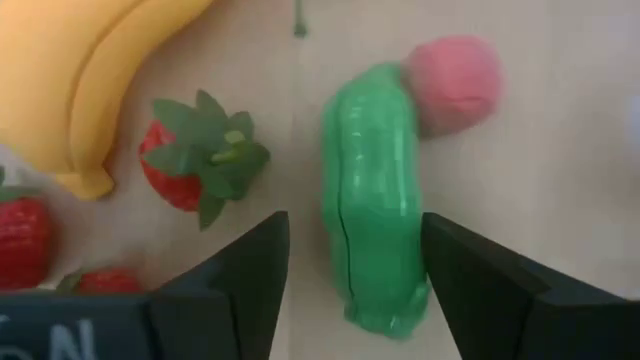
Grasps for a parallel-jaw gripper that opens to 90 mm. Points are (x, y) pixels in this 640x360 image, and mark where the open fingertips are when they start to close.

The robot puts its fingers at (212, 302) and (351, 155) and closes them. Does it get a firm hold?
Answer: No

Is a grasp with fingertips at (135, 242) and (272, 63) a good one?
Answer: Yes

